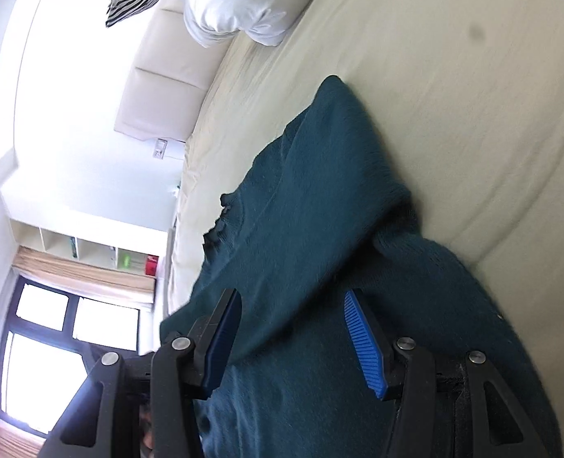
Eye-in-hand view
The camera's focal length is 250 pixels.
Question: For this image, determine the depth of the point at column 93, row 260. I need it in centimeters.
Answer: 216.3 centimeters

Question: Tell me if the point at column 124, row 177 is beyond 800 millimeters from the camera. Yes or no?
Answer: Yes

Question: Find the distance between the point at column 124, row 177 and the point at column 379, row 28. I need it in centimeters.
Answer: 239.3 centimeters

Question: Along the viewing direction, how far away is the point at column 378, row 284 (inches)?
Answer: 4.9 inches

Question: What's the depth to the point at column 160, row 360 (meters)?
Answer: 0.065 meters

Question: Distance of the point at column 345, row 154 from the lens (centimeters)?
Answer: 15.2 centimeters

